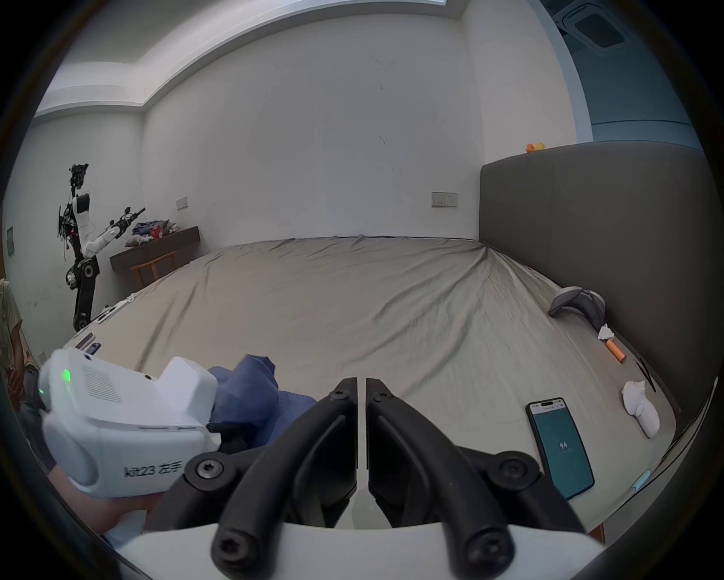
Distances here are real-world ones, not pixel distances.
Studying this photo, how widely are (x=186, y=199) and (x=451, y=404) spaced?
227.0cm

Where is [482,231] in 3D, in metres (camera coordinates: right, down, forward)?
(0.772, -0.380, 1.204)

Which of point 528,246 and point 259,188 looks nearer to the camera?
point 528,246

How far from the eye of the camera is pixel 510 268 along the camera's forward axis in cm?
71.9

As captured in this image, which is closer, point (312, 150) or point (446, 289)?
point (446, 289)

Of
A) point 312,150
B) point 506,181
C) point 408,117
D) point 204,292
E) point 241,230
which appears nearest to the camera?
point 204,292

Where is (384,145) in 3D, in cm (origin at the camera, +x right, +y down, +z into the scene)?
(14.3, -90.8, 114.5)

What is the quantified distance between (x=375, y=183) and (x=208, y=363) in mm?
1295

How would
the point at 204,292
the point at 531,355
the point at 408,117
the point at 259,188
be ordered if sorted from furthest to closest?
the point at 259,188
the point at 408,117
the point at 204,292
the point at 531,355

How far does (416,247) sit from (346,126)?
914 millimetres

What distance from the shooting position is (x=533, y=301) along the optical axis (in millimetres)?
487

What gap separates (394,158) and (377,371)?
129.0 cm

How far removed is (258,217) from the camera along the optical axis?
1417 millimetres

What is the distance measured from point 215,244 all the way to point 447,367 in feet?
6.36

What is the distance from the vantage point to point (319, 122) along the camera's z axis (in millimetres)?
1108

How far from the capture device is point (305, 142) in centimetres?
117.0

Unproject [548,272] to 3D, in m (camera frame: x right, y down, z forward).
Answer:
(0.687, -0.068, 0.592)

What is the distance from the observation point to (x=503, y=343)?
35.9 cm

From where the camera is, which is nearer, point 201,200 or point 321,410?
point 321,410

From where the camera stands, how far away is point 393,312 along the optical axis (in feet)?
1.64

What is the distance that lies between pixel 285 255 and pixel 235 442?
1025 mm

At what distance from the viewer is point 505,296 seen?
531mm

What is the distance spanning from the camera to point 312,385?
31.1cm
